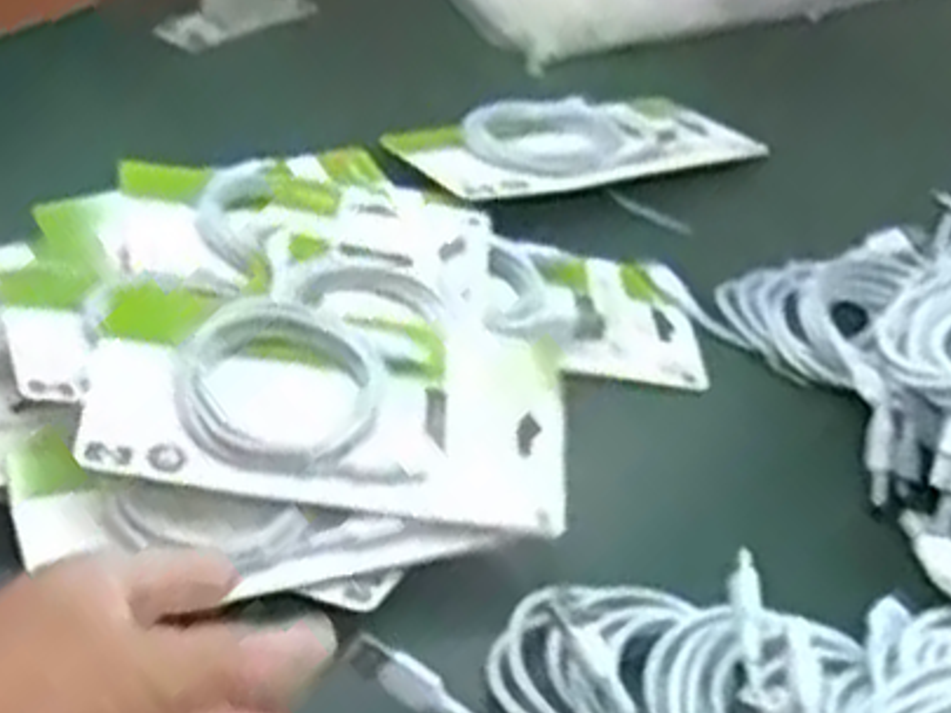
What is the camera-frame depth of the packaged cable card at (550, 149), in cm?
90.1
